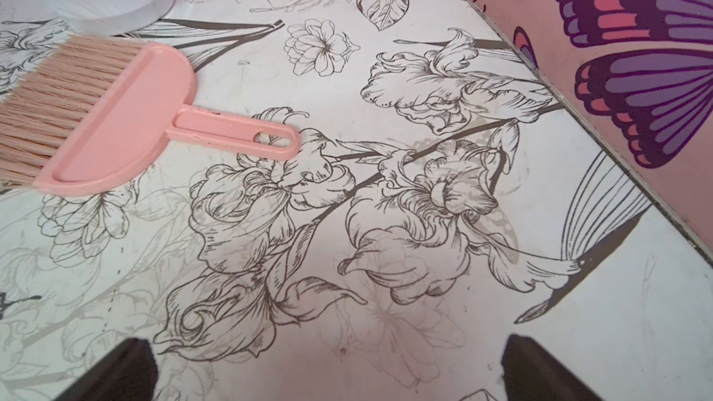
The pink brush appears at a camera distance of 227 millimeters.
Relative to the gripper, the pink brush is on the left.
